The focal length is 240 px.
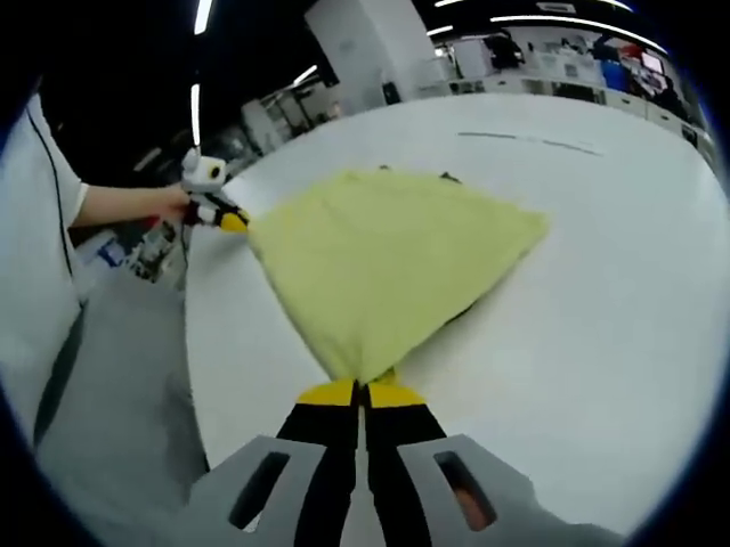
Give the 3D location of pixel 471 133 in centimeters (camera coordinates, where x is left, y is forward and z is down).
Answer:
(-20.8, 36.6, -26.5)

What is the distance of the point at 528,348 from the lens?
0.355 feet

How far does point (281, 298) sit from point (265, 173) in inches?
34.42

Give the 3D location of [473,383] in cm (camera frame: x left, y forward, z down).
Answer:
(-6.1, 11.1, 5.9)

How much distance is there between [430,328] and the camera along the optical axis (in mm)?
136

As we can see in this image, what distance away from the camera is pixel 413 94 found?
2183 millimetres

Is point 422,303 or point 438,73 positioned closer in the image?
point 422,303

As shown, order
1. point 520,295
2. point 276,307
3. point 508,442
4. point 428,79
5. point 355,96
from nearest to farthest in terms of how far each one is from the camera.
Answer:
point 508,442 → point 520,295 → point 276,307 → point 428,79 → point 355,96

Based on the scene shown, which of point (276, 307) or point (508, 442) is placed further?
point (276, 307)

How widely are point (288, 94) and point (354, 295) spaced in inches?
272.95

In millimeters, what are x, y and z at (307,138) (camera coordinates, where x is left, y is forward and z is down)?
(323, 1275, -821)

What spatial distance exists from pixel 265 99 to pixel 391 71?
14.868ft

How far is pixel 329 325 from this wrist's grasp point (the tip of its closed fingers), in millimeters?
55

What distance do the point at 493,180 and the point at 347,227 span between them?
0.579ft

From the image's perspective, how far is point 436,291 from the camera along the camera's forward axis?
151 millimetres

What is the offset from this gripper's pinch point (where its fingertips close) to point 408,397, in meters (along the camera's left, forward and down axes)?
(-0.008, -0.039, -0.005)

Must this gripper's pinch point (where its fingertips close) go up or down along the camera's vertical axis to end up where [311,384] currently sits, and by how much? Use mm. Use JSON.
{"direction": "down", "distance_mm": 19}

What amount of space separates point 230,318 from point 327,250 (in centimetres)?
13.8

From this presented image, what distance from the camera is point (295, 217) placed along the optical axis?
32.5 cm

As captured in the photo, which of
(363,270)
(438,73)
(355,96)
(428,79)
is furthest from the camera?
(355,96)

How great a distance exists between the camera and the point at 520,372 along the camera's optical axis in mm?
102

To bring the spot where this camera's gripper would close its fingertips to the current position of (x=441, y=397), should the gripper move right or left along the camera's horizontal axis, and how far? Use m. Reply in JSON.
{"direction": "right", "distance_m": 0.032}

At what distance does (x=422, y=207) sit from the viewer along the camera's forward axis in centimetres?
22.4

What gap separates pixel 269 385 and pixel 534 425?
6.89 inches

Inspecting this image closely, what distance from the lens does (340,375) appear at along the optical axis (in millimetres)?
139

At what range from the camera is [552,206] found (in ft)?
0.553
